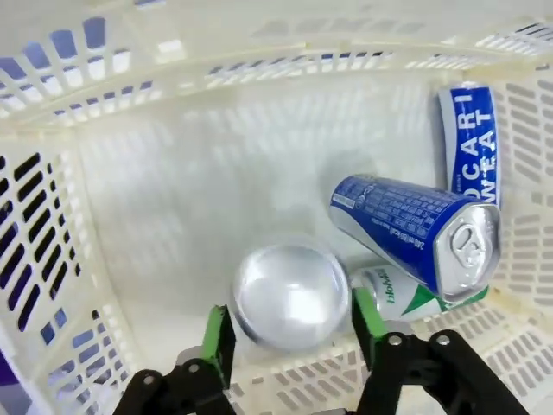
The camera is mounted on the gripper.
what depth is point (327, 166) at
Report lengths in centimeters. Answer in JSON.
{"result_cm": 24.3}
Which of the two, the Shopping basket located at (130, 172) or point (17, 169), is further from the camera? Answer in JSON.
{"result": "Shopping basket located at (130, 172)"}
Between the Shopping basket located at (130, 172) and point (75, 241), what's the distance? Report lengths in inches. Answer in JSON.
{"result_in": 2.6}
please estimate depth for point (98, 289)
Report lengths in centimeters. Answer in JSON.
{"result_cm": 20.8}
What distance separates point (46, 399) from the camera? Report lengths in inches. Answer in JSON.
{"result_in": 4.1}
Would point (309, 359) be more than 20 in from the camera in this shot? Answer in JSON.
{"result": false}
